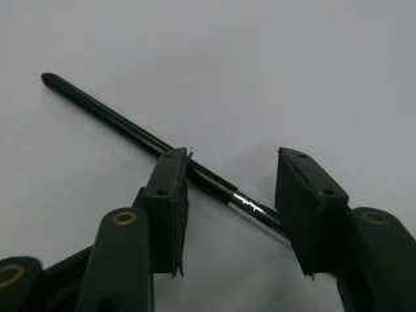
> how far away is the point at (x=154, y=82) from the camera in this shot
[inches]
Approximately 5.2 inches.
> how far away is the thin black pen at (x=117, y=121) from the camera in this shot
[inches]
Approximately 4.7 inches.
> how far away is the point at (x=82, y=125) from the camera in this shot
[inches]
Approximately 4.8 inches.
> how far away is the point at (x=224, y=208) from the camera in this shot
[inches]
Approximately 4.3 inches.
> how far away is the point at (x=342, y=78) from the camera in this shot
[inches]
Approximately 5.3 inches.
